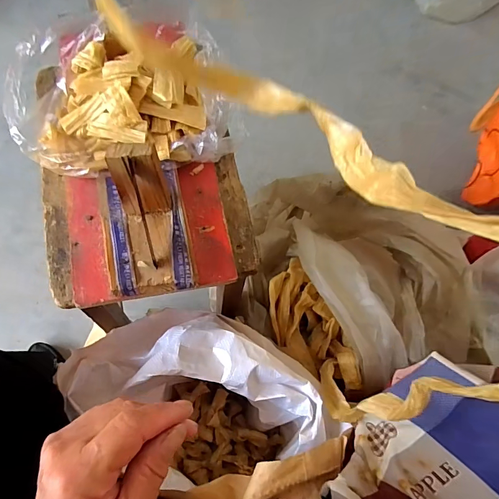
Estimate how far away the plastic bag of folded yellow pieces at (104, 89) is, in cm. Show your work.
Endpoints: (4, 106), (231, 107)
Physical span ~ 25.2 cm
Apparent span = sqrt((231 - 4)**2 + (107 - 106)**2) = 227 px
Focal length ~ 370 px
Distance from the camera = focal length * physical span / apparent span = 370 * 25.2 / 227 = 41.1 cm
